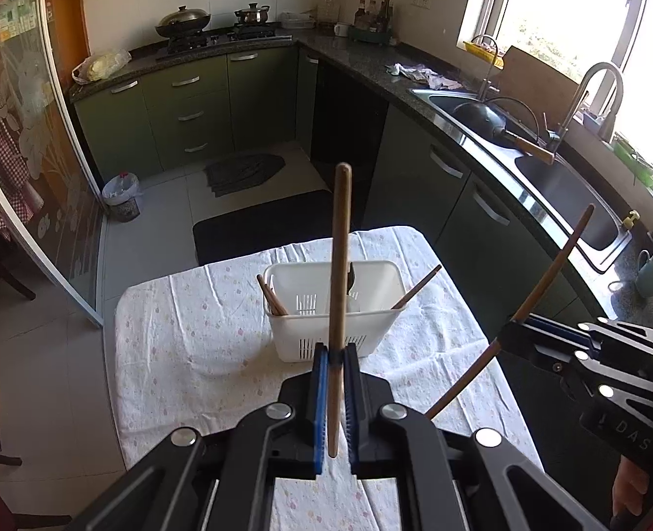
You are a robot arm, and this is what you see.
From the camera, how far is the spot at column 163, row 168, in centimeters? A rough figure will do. 163
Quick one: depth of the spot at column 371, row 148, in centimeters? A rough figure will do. 111
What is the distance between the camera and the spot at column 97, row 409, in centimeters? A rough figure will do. 89
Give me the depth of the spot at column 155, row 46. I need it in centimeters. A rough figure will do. 127
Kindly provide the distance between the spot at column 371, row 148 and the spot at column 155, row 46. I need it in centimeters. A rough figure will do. 154
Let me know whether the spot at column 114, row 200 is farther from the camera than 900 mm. Yes.
